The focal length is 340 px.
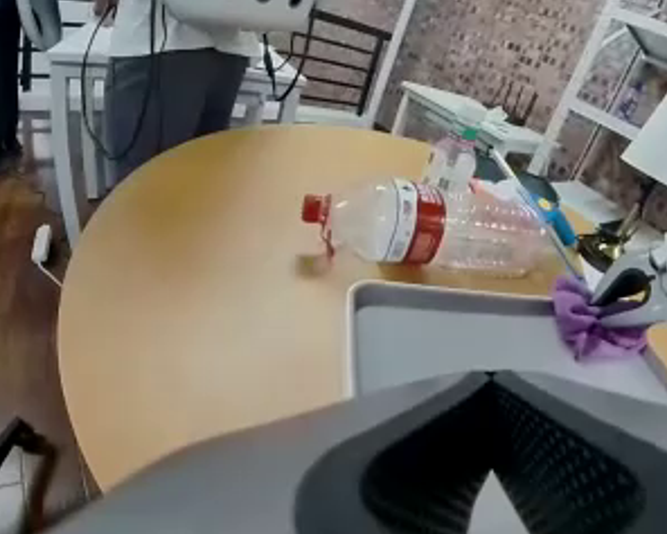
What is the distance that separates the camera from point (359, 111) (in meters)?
2.971

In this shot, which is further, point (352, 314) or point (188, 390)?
point (352, 314)

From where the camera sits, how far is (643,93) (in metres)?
1.030

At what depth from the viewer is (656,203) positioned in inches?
44.77

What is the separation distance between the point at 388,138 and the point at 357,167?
0.253 meters

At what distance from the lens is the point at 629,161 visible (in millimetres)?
403

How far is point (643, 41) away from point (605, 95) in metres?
0.404

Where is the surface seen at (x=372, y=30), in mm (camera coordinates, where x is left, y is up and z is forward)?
(-193, 1988, 2519)

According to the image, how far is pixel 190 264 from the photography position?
0.373 metres

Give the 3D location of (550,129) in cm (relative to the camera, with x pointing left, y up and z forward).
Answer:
(-83.8, 55.1, 108.5)

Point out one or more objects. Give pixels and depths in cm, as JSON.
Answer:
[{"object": "cloth", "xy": [593, 318], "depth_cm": 32.8}, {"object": "tray", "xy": [433, 336], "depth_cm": 32.8}]

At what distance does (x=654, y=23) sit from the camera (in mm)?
600

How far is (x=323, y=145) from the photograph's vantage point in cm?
70.0

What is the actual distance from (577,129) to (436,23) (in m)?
1.531

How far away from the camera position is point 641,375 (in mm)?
299

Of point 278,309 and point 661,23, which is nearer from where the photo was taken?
point 278,309

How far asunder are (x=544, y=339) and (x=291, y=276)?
29.2cm

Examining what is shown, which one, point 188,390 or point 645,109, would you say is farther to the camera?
point 645,109
